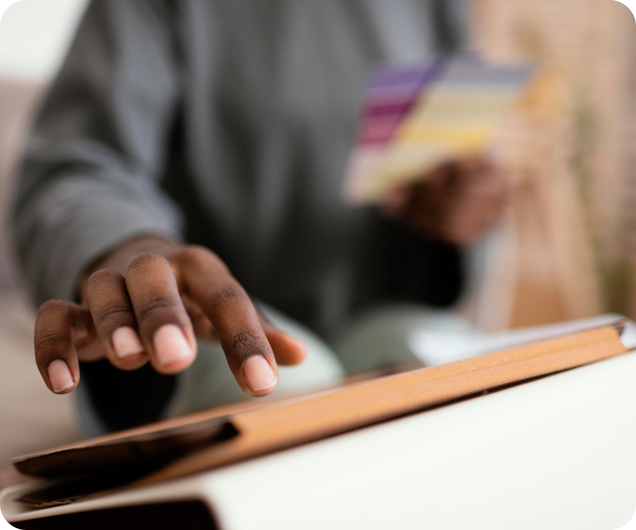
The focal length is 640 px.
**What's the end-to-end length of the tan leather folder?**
Approximately 24.0 centimeters

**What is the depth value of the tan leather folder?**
Approximately 23.0 centimeters

